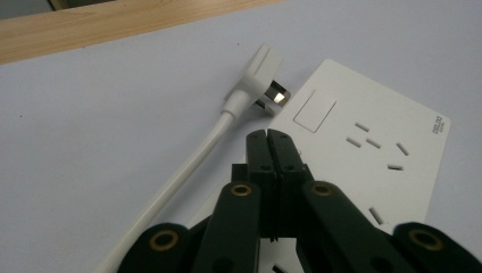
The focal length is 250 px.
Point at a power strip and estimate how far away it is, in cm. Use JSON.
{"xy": [368, 135], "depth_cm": 13.4}
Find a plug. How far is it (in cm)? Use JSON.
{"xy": [256, 85], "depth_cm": 14.1}
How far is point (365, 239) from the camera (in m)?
0.053
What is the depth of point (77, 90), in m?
0.168
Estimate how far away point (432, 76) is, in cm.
20.3
